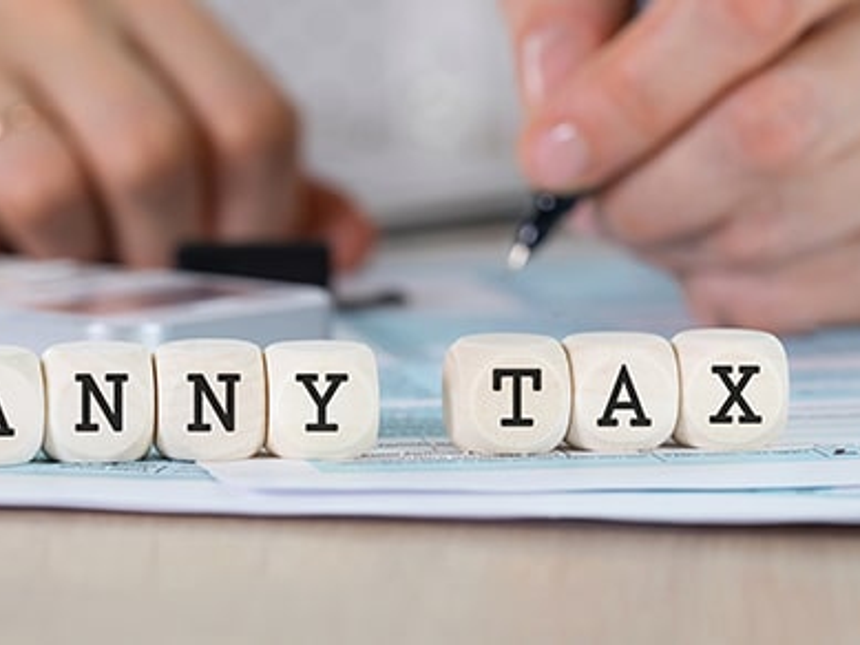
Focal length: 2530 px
How much is the distance from the point at <653, 376> to the letter block with x at <730, 389>? Use cm.
Answer: 0.7
I'd like to know the distance between the point at <67, 522> and the point at <628, 506>. Use cm.
Answer: 4.3
what depth is the point at <653, 376> at
Use cm.
Answer: 21.1
How far back from the lens is the letter block with x at <730, 389>? Use cm.
Answer: 21.1
Find the distance between the point at <584, 398> and the camera. Use cm.
Answer: 21.0
depth of the point at <628, 506>
Use cm.
Answer: 19.6
Check: the point at <67, 522> nearer than 8.3 centimetres to camera? Yes or no?
Answer: No
